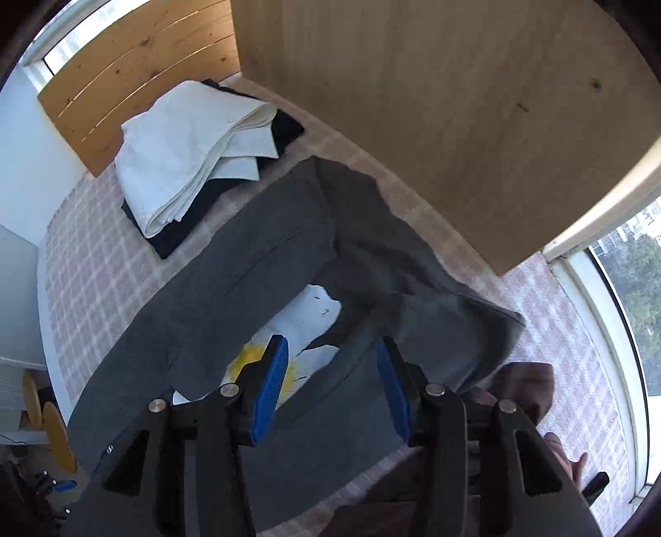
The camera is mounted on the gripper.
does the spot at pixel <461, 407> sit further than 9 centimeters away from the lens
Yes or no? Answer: No
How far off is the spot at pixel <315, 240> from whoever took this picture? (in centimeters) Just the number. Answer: 22.8
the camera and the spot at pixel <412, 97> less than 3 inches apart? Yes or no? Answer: No
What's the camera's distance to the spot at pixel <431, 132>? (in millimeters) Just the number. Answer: 182
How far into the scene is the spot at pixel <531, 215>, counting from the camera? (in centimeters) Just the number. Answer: 15.6
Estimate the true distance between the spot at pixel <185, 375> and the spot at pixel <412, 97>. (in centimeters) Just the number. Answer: 32.1
